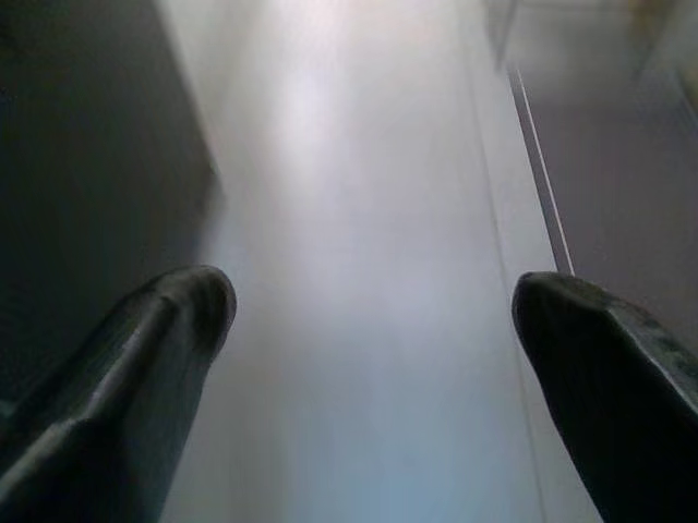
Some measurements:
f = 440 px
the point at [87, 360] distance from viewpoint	0.061 meters
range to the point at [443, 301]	0.854 meters
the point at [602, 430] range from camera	0.071 meters
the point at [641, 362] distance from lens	0.062 meters
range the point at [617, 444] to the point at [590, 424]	0.006 meters
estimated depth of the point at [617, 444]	0.068 meters
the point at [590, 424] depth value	0.074 meters
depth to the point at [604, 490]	0.071 meters
